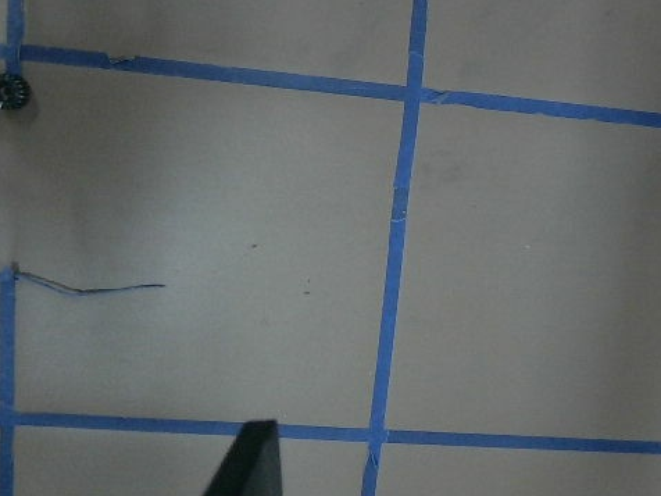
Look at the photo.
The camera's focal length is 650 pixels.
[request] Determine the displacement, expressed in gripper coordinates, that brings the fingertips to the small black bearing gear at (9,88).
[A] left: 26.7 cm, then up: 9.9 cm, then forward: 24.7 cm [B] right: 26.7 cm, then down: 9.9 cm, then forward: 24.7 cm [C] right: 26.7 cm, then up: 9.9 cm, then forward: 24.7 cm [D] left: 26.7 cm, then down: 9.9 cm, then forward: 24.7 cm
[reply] A
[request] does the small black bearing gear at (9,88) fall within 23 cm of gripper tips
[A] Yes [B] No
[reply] B
